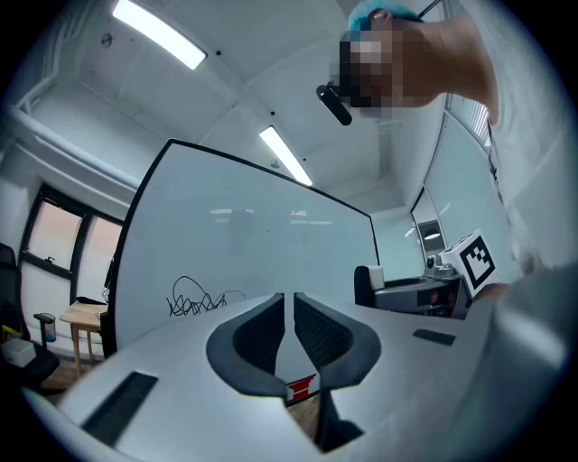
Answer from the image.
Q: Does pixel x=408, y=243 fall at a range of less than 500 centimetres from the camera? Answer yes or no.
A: yes
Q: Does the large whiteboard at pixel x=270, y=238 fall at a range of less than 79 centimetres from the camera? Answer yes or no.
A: yes
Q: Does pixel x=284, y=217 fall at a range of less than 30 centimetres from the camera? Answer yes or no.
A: no
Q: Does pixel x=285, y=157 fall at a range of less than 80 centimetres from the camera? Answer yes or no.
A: no
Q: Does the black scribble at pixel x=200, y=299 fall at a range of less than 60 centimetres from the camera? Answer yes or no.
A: yes
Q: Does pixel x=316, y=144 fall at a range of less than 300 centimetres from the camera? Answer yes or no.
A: yes
